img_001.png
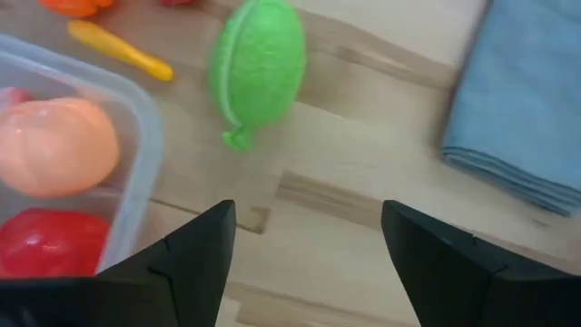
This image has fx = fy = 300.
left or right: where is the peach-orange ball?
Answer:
left
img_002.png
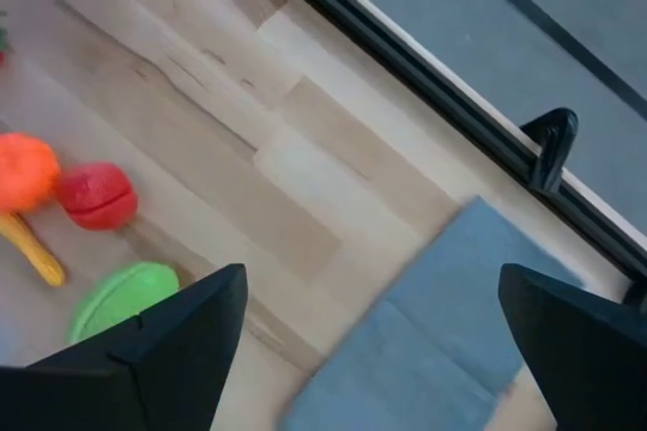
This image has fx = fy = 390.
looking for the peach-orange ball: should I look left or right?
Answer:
left
